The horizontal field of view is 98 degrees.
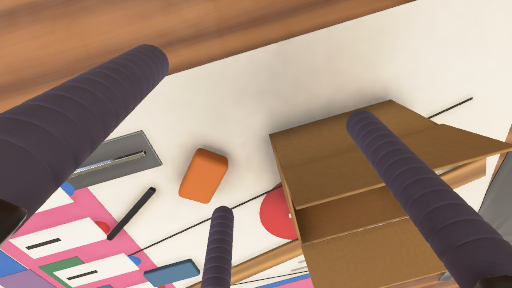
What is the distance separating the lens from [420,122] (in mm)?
255

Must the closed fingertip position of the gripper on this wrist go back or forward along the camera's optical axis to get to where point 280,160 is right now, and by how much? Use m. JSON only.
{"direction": "forward", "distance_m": 0.124}

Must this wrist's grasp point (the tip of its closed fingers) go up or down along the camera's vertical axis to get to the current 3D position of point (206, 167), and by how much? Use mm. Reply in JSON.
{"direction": "down", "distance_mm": 34}

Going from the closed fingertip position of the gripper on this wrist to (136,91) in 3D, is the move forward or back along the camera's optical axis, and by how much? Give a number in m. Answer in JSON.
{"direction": "back", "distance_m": 0.066}

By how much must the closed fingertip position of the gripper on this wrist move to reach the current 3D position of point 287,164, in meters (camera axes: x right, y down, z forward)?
(0.041, 0.026, 0.113)

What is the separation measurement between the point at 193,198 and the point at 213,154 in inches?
2.88

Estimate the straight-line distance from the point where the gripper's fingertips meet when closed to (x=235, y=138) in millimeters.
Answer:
181

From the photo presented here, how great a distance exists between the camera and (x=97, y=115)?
2.21 inches

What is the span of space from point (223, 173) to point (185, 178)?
5.4 cm

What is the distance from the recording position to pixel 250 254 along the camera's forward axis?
0.458m

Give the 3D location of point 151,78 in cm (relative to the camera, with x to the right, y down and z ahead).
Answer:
(-4.1, -2.6, 8.7)

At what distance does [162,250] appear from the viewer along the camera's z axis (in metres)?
0.422

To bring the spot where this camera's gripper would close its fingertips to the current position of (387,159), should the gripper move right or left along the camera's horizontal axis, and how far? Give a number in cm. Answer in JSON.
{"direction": "right", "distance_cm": 6.0}

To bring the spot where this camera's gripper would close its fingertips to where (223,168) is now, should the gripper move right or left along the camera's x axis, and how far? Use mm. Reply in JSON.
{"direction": "left", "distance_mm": 40}

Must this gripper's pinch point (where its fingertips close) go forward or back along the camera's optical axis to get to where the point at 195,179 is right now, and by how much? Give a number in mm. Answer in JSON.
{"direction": "forward", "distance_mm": 170}

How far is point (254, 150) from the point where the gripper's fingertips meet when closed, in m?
0.193

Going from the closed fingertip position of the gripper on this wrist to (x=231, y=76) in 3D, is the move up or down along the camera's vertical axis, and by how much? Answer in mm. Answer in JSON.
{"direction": "up", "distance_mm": 81}

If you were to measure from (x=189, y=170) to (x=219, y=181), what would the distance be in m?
0.044

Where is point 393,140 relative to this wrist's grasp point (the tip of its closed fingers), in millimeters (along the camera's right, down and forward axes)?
(66, 1, -42)

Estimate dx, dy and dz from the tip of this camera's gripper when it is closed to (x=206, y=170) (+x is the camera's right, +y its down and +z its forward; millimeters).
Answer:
(-62, 39, 165)
